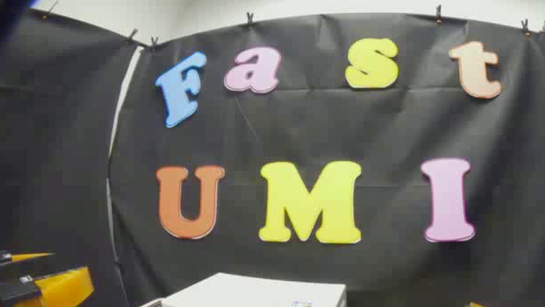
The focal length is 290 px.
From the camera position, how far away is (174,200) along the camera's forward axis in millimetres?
1138

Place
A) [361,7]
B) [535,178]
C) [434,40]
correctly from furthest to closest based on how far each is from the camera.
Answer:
[361,7] → [434,40] → [535,178]

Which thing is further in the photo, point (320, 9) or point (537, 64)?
point (320, 9)

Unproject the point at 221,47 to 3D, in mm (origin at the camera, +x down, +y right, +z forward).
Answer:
(-530, -269, 1201)

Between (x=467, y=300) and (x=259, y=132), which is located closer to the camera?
(x=467, y=300)

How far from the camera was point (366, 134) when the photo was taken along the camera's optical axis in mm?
957

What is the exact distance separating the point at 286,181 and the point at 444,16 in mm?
1020

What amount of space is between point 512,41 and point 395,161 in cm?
81.3

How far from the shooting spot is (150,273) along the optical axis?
112.9 centimetres

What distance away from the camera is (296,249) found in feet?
3.090

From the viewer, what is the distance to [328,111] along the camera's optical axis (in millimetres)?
1020

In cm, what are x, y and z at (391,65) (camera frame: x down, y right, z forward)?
(-39.0, 41.3, 97.3)

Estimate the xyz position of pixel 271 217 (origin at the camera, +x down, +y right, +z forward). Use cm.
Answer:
(25.1, -0.9, 100.1)

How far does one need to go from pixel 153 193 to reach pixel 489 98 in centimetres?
141.1

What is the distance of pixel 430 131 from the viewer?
0.864 m

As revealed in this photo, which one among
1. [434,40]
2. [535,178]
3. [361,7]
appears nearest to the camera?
[535,178]

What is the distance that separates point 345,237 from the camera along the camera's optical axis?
0.897m

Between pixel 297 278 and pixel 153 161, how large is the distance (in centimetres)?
82.3

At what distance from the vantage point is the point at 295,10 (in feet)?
3.926

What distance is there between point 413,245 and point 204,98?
3.382 ft

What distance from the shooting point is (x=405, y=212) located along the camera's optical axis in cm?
83.3

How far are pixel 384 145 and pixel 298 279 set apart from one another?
0.614 metres

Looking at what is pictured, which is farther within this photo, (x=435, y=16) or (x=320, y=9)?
(x=320, y=9)
